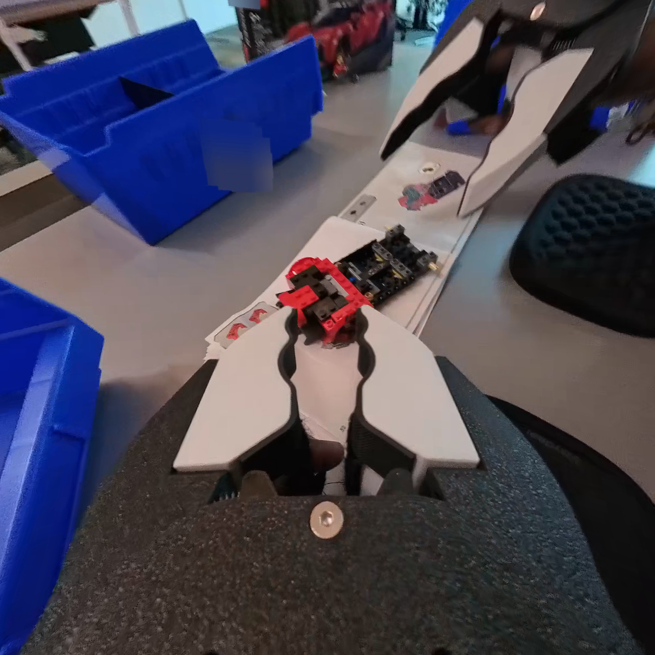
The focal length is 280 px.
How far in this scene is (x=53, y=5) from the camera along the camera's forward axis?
3.129ft

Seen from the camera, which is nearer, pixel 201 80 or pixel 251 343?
pixel 251 343

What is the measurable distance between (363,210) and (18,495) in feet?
1.03

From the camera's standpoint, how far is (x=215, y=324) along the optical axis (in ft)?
0.74

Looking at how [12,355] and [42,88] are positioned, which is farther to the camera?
[42,88]

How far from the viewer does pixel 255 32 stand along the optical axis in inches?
17.78

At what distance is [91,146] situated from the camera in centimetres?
34.8

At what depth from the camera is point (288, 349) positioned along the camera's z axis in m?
0.10

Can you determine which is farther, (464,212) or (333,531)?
(464,212)

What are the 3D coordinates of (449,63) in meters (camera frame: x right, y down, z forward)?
(0.083, -0.180, 0.189)

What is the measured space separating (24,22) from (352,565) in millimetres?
1823

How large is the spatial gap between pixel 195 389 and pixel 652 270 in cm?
30.9

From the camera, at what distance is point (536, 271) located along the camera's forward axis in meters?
0.22

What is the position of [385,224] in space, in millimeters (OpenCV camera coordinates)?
(59, -106, 281)

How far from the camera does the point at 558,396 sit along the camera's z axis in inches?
6.96

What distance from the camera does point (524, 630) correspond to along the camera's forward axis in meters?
0.04

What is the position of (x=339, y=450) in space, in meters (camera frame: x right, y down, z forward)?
(0.007, 0.074, 0.167)

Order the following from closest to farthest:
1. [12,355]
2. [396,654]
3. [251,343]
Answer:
[396,654], [251,343], [12,355]

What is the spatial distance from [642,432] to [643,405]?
0.02m

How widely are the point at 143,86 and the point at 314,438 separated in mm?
436

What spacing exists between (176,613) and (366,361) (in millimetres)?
76

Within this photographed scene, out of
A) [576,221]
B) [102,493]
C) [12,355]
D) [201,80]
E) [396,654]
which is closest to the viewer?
[396,654]

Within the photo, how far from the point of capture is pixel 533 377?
0.18m
